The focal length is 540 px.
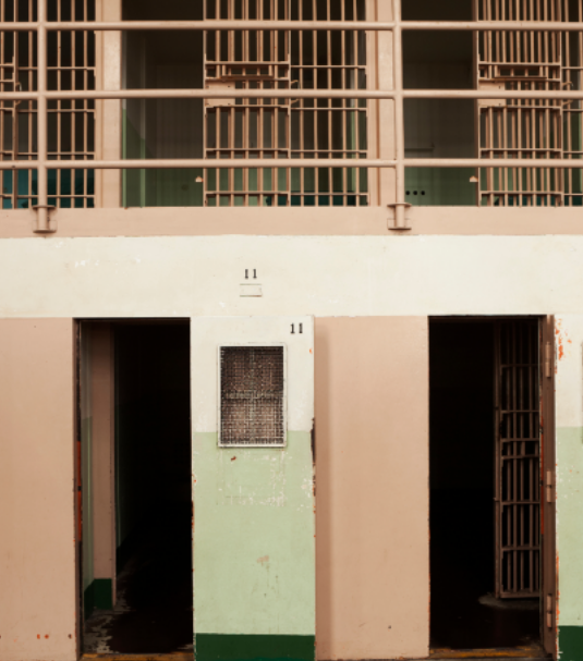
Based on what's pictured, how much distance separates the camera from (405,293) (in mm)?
4136

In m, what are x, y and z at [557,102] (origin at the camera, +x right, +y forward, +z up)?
(2.46, 5.11, 2.11)

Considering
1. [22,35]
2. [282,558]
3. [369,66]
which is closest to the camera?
[282,558]

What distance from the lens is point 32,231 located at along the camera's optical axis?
4.11 meters

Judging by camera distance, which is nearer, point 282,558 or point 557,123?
point 282,558

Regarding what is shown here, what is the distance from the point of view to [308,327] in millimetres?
3897

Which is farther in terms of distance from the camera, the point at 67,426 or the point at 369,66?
the point at 369,66

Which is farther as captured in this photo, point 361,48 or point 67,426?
point 361,48

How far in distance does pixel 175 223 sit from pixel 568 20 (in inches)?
173

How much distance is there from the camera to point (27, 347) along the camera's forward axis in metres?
4.07

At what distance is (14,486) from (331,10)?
5.57m

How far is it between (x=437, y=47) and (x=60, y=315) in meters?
6.47

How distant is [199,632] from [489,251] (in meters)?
3.53

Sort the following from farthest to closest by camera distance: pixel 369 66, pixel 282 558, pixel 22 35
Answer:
pixel 22 35 → pixel 369 66 → pixel 282 558

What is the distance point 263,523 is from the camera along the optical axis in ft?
12.7

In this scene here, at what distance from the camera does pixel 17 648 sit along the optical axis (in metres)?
3.95

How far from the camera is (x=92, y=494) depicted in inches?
194

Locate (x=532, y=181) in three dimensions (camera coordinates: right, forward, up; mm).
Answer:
(2214, 5064, 1372)

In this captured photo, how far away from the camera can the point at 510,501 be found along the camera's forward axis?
5.17 m

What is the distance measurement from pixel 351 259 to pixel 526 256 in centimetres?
134

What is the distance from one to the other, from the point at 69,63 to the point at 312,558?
693 cm

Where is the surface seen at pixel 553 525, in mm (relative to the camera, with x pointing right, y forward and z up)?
(1948, 4061, -1454)

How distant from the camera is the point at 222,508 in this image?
3884 millimetres
